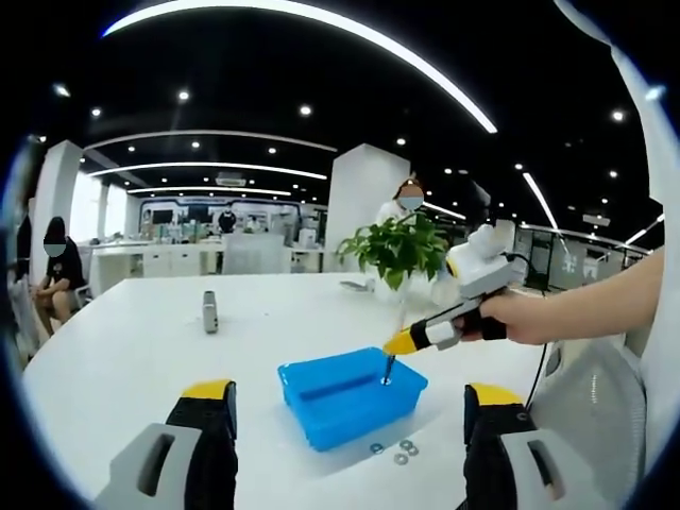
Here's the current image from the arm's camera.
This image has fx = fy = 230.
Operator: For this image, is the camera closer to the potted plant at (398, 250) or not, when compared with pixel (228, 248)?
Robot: Yes.
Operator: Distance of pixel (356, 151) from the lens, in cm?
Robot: 284.2cm.
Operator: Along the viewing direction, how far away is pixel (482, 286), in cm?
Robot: 21.5cm.
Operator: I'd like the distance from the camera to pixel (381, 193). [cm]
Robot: 292.3cm.
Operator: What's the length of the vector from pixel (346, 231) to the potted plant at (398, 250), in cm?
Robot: 240.9cm.
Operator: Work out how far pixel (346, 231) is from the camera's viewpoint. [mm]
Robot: 3034mm.
